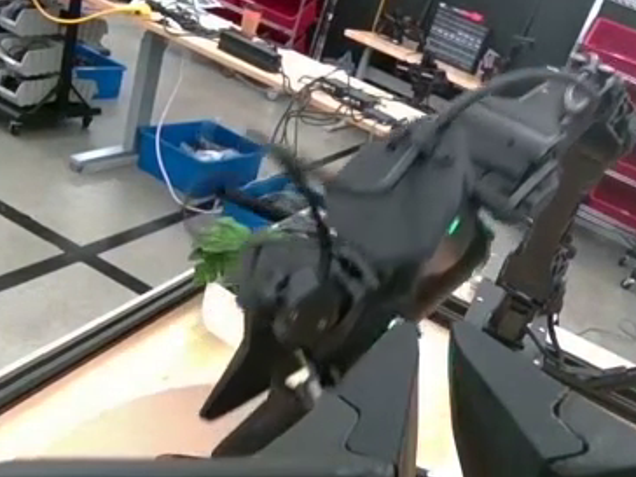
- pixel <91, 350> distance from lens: 0.56 meters
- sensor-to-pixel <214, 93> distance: 4.03 meters
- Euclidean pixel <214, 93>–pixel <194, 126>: 0.90 meters
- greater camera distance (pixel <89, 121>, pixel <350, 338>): pixel <89, 121>
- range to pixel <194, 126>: 3.21 meters
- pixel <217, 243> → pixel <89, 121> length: 3.04 meters
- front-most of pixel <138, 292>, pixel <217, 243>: pixel <217, 243>
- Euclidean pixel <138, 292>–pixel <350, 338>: 1.90 meters
